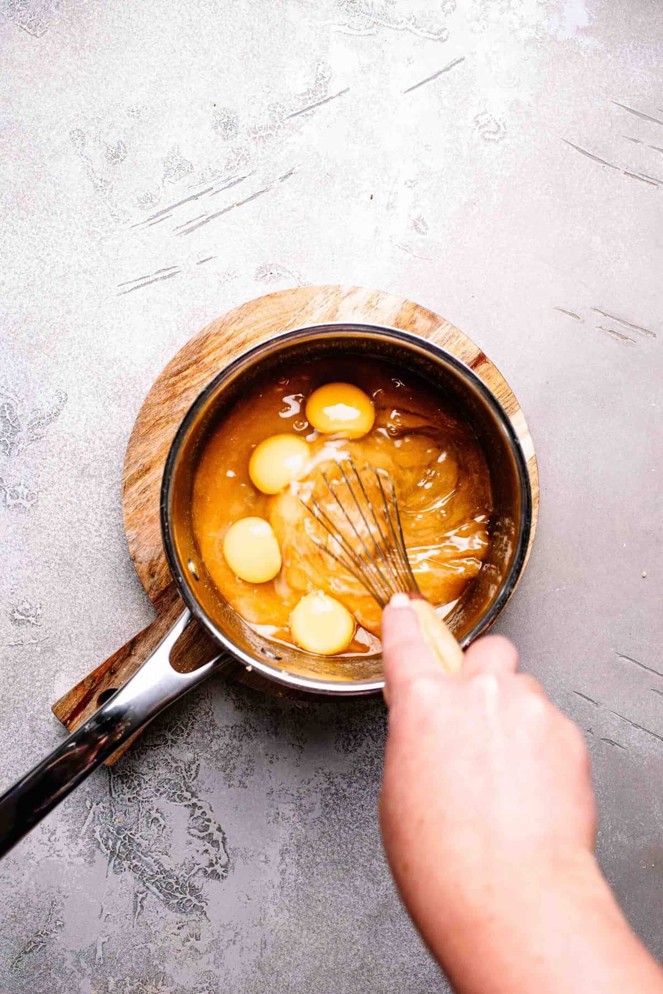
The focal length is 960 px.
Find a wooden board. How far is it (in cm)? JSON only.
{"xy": [172, 413], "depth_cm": 54.7}
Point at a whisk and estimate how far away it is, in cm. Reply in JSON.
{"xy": [375, 545], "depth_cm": 53.4}
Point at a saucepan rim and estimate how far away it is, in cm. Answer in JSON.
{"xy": [342, 333], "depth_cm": 49.6}
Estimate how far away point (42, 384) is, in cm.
60.8
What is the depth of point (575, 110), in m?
0.61
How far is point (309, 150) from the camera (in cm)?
59.9
